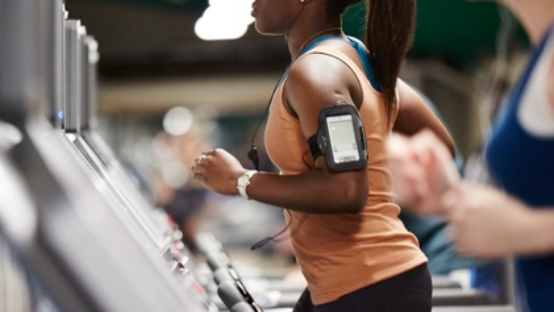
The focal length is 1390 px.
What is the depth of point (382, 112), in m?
2.664
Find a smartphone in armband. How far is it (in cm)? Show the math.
Location: (340, 138)
Endpoints: (333, 105), (348, 170)
Apparent size = √((348 - 333)² + (170 - 105)²) = 67 px
Physical size ≈ 11.8 cm
Distance from the camera = focal length × physical size / apparent size = 1390 × 11.8 / 67 = 244.8 cm
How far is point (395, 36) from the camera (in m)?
2.725
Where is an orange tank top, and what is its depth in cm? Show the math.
Location: (344, 234)
Endpoints: (312, 50), (362, 287)
Apparent size = √((362 - 312)² + (287 - 50)²) = 242 px
Physical size ≈ 45.5 cm
Distance from the camera = focal length × physical size / apparent size = 1390 × 45.5 / 242 = 261.3 cm
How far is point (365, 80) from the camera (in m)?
2.613
